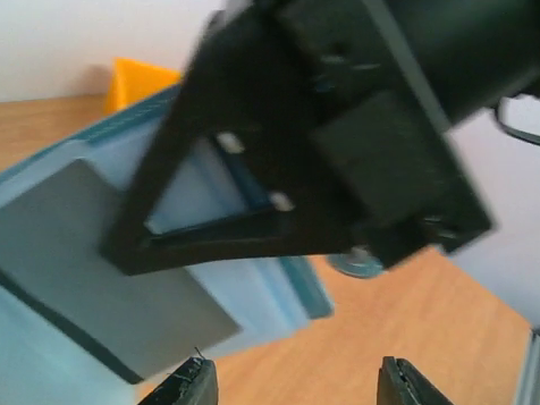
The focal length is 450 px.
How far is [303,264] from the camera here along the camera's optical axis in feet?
0.509

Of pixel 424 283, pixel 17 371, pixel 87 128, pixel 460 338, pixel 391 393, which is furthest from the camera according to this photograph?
pixel 424 283

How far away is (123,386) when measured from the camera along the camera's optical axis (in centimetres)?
17.5

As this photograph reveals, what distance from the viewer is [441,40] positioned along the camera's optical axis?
0.095 m

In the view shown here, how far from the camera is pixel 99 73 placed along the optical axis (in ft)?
2.178

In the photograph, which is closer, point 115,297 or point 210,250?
point 210,250

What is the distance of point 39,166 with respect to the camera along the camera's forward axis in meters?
0.130

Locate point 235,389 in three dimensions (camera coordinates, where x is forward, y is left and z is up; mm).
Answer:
(383, 30, -164)

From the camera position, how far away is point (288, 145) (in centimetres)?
10.4

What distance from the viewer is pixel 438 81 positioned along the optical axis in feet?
0.323

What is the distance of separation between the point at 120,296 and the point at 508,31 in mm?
138

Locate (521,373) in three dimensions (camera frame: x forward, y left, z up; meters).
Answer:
(0.551, -0.330, -0.225)

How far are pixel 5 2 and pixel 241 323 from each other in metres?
0.521

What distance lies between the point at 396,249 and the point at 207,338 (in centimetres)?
9.2

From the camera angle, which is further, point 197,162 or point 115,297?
point 115,297

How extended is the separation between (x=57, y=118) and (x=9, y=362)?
0.511 metres

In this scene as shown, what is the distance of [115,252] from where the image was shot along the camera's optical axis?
0.139m

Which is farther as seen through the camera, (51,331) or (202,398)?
(51,331)

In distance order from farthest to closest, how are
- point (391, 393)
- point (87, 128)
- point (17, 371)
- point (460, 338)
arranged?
point (460, 338), point (17, 371), point (87, 128), point (391, 393)

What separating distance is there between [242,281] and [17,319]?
0.253 feet

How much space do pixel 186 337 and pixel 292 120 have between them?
101 millimetres

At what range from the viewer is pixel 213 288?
0.155m

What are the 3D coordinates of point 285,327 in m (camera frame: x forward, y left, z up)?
(0.165, -0.006, -0.047)
